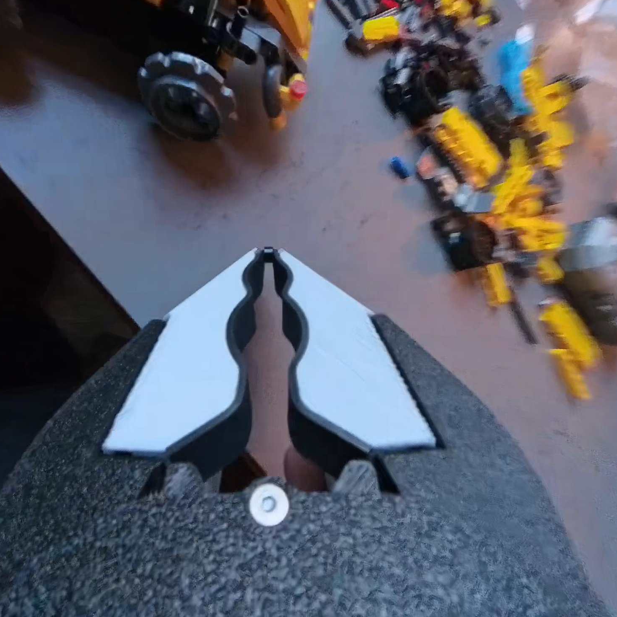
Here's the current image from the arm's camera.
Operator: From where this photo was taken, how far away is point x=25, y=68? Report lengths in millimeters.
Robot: 116
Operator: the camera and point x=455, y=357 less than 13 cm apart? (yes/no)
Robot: no
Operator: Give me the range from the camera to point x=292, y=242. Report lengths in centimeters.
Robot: 17
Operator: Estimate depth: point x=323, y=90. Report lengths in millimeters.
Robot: 197
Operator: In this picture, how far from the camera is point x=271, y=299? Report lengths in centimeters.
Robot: 16
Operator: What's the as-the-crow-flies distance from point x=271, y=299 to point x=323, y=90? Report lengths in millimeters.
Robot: 134
